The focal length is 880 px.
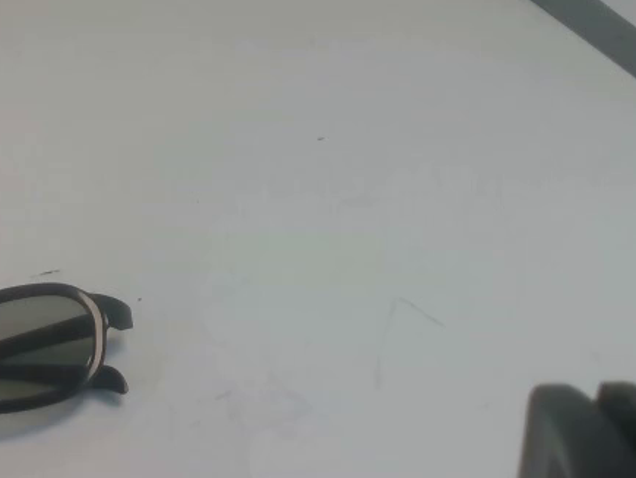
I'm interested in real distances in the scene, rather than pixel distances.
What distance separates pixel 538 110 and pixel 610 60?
0.201ft

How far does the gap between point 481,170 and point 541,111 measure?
5.5 cm

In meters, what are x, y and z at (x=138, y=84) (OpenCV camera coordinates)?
(-0.096, -0.082, 0.467)

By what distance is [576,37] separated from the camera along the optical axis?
479mm

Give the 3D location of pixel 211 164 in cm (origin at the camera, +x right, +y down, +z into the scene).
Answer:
(-4.9, -3.5, 40.5)

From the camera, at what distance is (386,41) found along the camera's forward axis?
48.7 centimetres

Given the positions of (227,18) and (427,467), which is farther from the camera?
(227,18)

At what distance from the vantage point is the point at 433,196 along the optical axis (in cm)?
37.8

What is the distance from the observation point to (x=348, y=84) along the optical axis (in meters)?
0.46

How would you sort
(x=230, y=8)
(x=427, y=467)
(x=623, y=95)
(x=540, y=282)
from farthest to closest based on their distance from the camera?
(x=230, y=8), (x=623, y=95), (x=540, y=282), (x=427, y=467)

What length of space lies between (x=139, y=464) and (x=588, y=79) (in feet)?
0.96

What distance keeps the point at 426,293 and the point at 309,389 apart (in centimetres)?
6.4

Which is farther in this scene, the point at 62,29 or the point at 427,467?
the point at 62,29

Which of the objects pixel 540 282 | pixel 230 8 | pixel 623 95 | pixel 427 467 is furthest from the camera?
pixel 230 8

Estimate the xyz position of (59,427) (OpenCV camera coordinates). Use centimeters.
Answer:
(-8.6, 6.3, 28.6)

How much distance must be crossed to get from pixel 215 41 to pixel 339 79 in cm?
8.6

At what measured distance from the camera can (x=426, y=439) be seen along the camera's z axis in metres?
0.28

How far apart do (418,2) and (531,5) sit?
0.203 ft

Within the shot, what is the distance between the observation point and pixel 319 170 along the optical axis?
0.40m

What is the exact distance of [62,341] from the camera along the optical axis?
301 millimetres

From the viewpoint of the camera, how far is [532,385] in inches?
11.59

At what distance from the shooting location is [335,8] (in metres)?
0.52

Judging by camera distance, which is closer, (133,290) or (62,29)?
(133,290)
